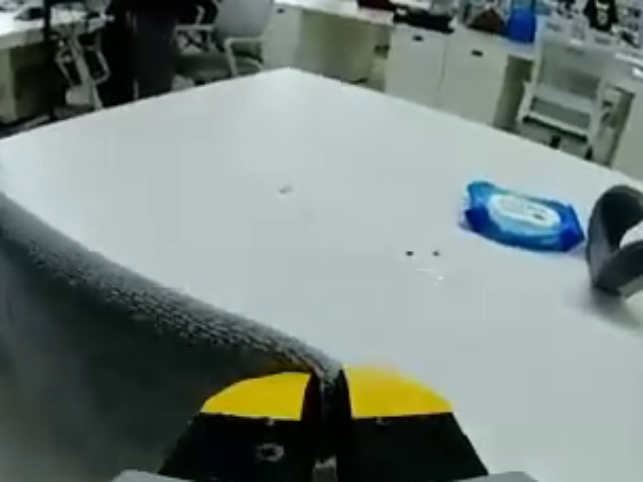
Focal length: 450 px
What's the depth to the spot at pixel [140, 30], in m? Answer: 1.949 metres.
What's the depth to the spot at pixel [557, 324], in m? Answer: 0.439 metres.
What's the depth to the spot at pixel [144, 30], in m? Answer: 1.955 metres.
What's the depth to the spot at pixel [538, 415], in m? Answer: 0.339 metres.
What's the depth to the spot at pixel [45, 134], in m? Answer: 0.690 metres.
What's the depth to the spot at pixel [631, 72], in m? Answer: 2.350 metres.
